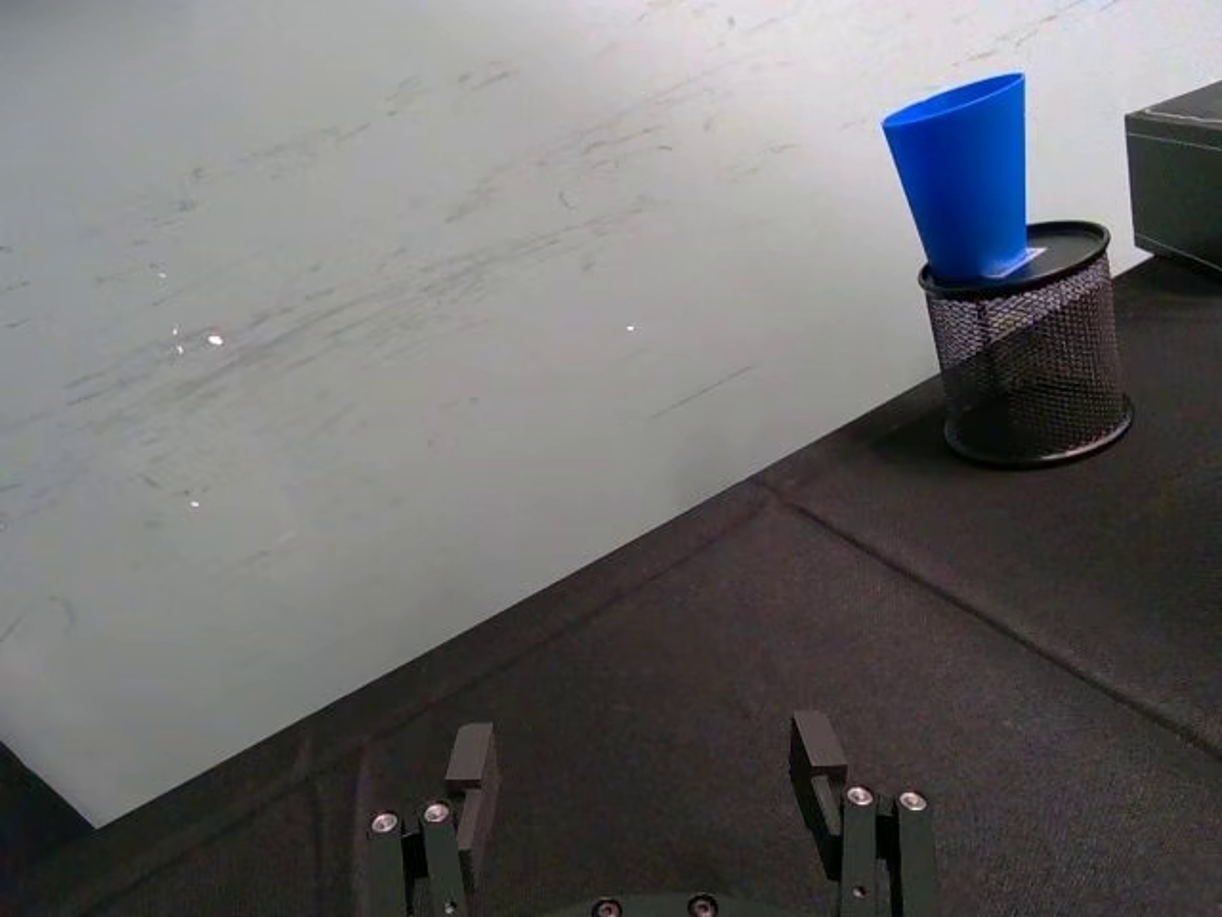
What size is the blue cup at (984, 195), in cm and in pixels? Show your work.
Actual span ≈ 9.6 cm
Edges: (949, 90), (1009, 271)
Span in pixels = √((1009 - 949)² + (271 - 90)²) = 191 px
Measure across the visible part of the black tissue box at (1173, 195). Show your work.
Actual span ≈ 9.9 cm
Edges: (1173, 100), (1173, 256)
Span in pixels = 256 - 100 = 156 px
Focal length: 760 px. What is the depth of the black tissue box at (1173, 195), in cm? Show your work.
Distance from the camera = focal length · actual span / span in pixels = 760 · 9.9 / 156 = 48.2 cm
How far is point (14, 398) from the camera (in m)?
0.57
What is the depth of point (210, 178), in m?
0.56
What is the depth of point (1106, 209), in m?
0.82
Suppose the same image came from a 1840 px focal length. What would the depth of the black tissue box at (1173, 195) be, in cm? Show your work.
Distance from the camera = focal length · actual span / span in pixels = 1840 · 9.9 / 156 = 116.8 cm
